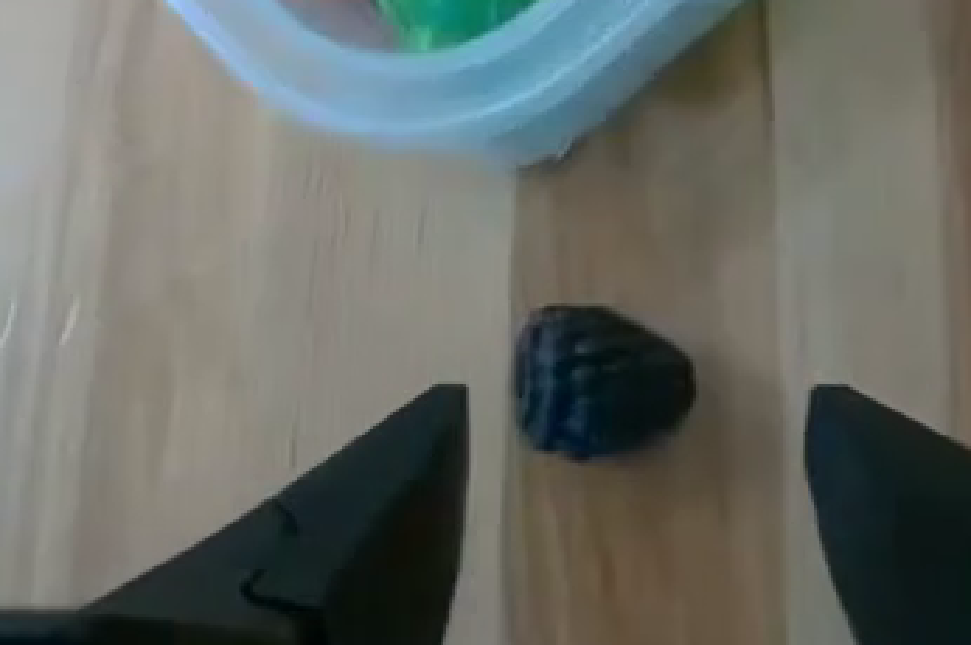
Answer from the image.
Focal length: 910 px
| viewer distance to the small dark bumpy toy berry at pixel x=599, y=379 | 128 millimetres |
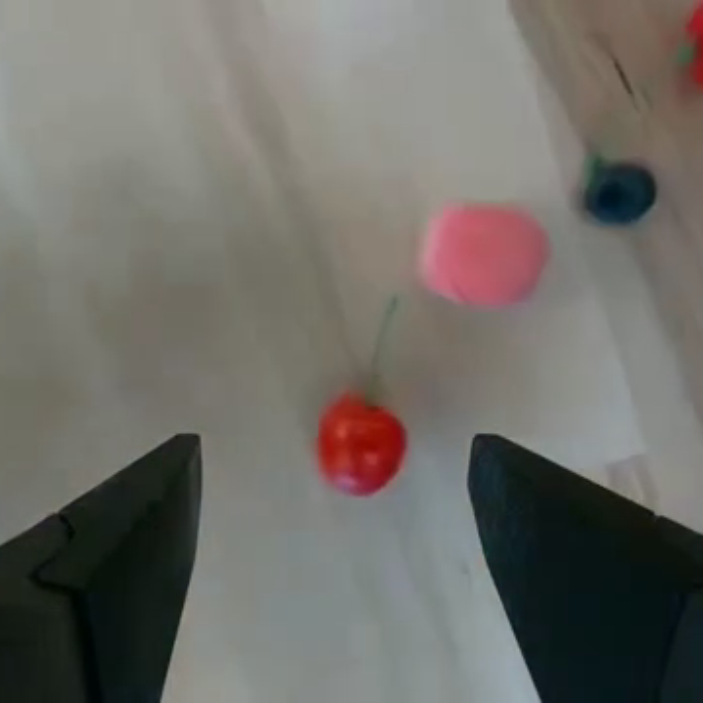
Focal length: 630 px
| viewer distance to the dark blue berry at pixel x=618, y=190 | 152 millimetres |
